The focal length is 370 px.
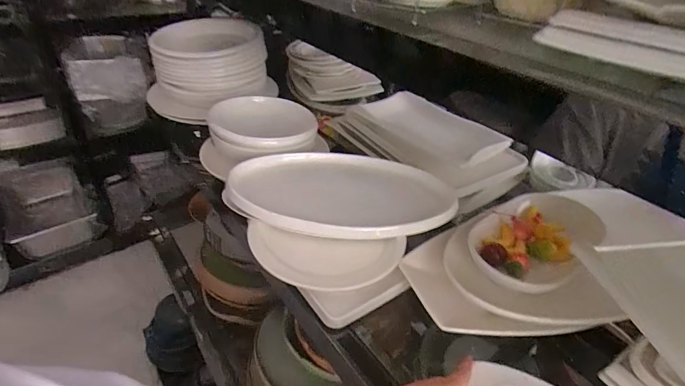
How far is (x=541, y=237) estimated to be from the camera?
1.849 ft

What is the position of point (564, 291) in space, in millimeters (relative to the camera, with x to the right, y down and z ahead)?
(279, 124, 471)

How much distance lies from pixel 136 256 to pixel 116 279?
15.0 centimetres

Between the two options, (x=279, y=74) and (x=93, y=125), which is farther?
(x=93, y=125)

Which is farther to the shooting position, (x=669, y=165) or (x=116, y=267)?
(x=116, y=267)

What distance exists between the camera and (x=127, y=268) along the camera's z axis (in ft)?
6.435

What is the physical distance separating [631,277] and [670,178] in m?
0.169

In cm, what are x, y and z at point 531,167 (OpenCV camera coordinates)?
(38.4, -5.2, 75.8)

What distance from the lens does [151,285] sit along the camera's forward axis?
1956mm

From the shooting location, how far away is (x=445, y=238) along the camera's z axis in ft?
1.871

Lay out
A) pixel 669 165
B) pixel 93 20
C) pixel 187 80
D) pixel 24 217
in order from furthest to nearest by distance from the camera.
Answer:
pixel 24 217 → pixel 93 20 → pixel 187 80 → pixel 669 165

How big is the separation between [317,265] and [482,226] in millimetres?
258

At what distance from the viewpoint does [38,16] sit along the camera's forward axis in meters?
1.668

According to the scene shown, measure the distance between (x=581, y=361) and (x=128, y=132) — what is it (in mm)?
1887

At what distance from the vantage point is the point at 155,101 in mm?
941

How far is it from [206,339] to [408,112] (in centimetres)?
101.6

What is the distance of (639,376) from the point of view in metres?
0.409

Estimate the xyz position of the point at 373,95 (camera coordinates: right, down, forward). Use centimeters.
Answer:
(8.5, -26.8, 103.2)

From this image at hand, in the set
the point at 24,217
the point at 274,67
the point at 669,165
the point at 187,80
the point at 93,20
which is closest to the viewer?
the point at 669,165

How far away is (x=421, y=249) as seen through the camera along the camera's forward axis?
556mm

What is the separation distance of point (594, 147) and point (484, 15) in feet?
1.419

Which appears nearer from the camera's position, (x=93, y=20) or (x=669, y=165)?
(x=669, y=165)

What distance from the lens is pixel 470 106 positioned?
92.1 centimetres
